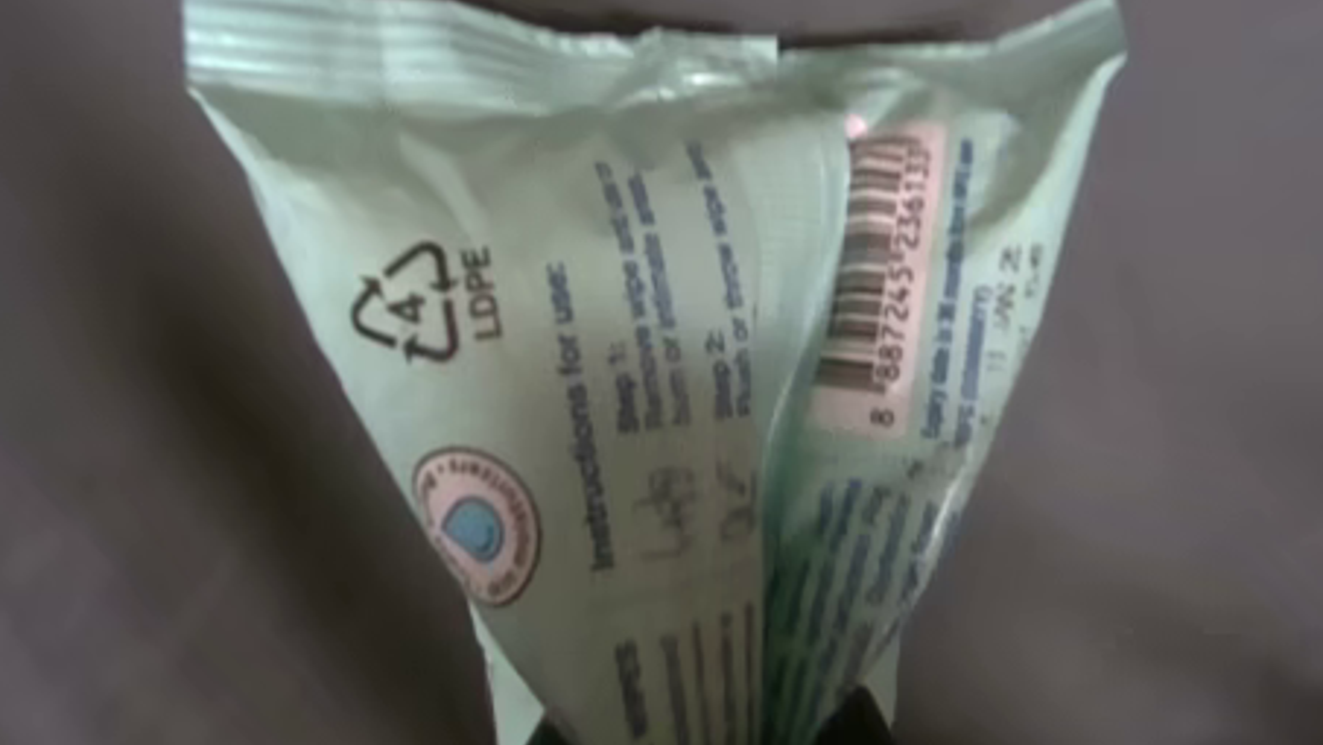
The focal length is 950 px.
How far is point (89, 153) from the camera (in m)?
0.102
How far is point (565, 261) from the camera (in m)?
0.081
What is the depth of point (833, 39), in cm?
10.5
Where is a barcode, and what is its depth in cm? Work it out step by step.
Pixel: (871, 331)
Endpoints: (855, 432), (903, 126)
Size in the image = √((903 - 855)² + (432 - 126)²) = 310 px
Actual size ≈ 3.2 cm
Distance = focal length · actual size / size in the image = 950 · 3.2 / 310 = 9.8 cm
